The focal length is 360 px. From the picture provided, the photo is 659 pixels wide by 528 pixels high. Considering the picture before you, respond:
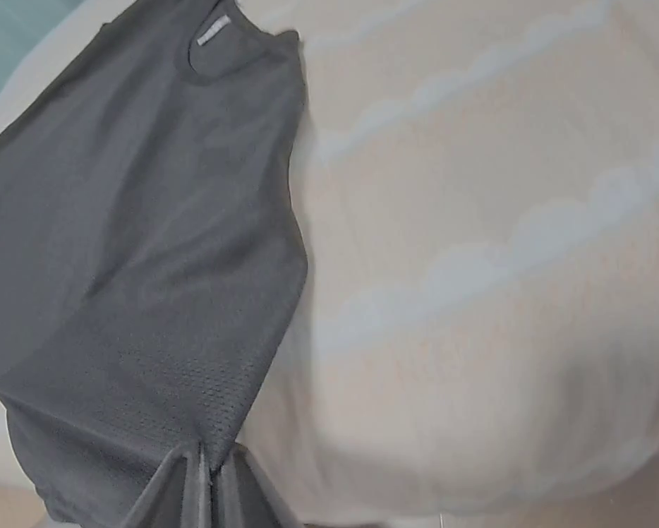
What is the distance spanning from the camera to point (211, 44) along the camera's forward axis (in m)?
0.228

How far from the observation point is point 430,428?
0.100 metres

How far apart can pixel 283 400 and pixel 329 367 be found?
18 mm

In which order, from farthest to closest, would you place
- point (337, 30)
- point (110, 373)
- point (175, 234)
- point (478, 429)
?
point (337, 30), point (175, 234), point (110, 373), point (478, 429)

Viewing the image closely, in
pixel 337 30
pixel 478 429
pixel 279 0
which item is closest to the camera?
pixel 478 429

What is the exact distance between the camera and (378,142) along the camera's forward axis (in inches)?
5.73

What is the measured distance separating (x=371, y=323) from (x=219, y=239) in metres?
0.061

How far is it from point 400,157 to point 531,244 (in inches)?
2.20

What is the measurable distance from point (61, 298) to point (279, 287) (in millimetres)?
130

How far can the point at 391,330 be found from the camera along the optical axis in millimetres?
112

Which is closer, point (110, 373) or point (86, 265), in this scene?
point (110, 373)

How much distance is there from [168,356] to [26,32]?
2.075m

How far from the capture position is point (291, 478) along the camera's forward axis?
109 millimetres

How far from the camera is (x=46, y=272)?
175mm

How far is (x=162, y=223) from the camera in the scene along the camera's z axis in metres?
0.152

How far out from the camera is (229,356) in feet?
0.353

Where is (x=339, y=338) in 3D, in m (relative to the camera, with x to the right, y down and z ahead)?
(0.004, 0.023, 0.115)

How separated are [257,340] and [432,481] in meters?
0.067

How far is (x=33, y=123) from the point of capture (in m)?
0.337

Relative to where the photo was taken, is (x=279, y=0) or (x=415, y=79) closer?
(x=415, y=79)

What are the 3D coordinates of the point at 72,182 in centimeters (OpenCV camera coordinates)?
(-17.6, -5.9, 20.9)

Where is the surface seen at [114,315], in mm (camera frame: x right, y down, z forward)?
(-87, 22, 132)
